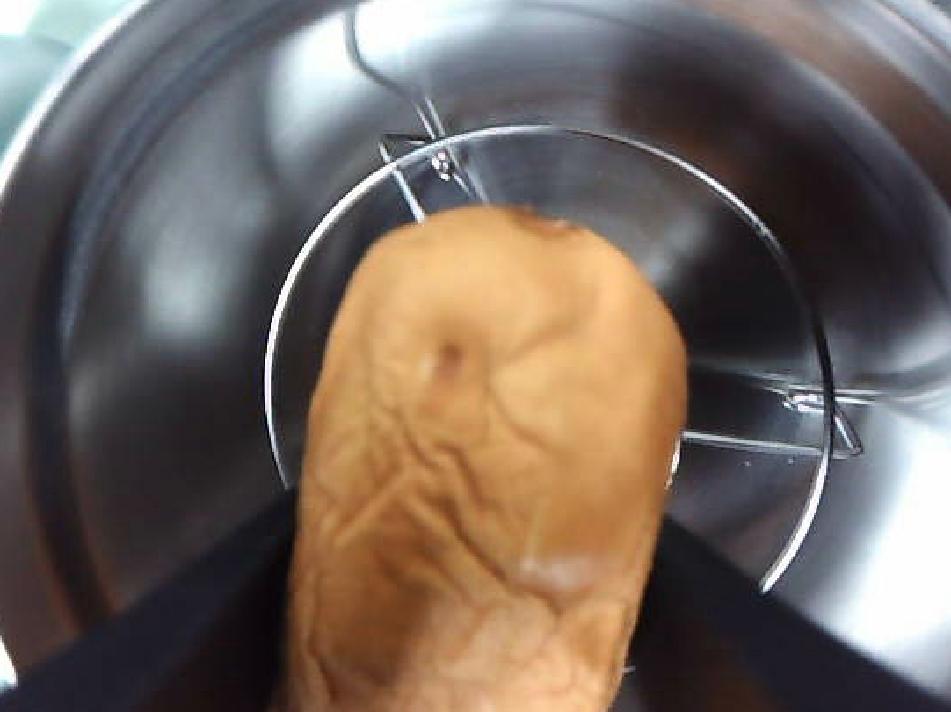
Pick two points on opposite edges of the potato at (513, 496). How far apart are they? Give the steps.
True size ≈ 4.0 cm
Edge pixels: (303, 464), (661, 519)
Size in pixels = √((661 - 303)² + (519 - 464)²) = 362 px
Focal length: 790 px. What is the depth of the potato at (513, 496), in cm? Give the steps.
Distance = focal length · true size / size in pixels = 790 · 4.0 / 362 = 8.7 cm
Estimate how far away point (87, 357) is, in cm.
14.1
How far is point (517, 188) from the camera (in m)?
0.19
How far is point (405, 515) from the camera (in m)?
0.08
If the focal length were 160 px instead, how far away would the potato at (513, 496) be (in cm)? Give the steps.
Distance = focal length · true size / size in pixels = 160 · 4.0 / 362 = 1.8 cm
